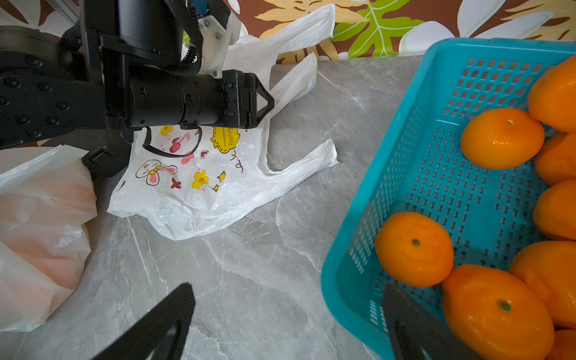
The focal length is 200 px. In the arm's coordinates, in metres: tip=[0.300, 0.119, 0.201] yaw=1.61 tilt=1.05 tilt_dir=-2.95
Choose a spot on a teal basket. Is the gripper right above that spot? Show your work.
Teal basket: at (405, 175)
Spot straight below the gripper: (326, 309)
Gap right in the picture ≈ 0.130 m
Gap up in the picture ≈ 0.155 m
Picture right, in the arm's axes = (cos(yaw), sin(yaw)) = (cos(1.61), sin(1.61)) = (-0.039, 0.999)
Picture up, in the arm's axes = (-sin(yaw), cos(yaw)) = (-0.999, -0.039)
Move = gap right × picture right + gap up × picture up = 0.130 × (-0.039, 0.999) + 0.155 × (-0.999, -0.039) = (-0.160, 0.124) m
Goal = tip + move = (0.300, 0.119) + (-0.160, 0.124) = (0.140, 0.243) m
Distance to move = √((-0.160)² + 0.124²) = 0.202 m
Lined up (within 0.02 m)? 0.202 ≥ 0.02, so no
